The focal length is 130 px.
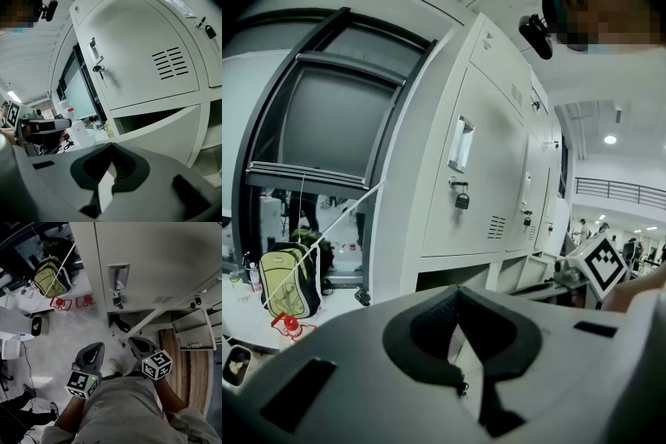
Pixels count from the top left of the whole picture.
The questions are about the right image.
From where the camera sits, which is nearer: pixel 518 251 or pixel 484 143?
pixel 484 143

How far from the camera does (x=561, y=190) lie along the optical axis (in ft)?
12.437

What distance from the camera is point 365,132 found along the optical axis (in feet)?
2.318

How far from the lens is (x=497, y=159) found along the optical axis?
28.5 cm

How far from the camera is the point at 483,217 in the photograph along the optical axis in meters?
0.293

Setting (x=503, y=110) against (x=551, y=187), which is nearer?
(x=503, y=110)

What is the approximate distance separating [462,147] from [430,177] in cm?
9.0

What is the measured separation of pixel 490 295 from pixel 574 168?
24.548ft

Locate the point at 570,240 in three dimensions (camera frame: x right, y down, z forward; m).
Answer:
(1.142, 0.173, 0.883)

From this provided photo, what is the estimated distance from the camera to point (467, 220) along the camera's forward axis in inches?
10.48

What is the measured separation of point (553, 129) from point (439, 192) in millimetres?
873

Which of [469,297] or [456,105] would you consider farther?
[456,105]

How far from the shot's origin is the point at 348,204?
0.800m

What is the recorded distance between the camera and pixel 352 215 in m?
0.837

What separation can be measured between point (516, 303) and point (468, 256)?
22.3 cm

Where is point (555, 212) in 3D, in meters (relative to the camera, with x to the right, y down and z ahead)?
(0.735, -0.067, 0.695)

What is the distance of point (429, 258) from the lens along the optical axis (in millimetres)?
233
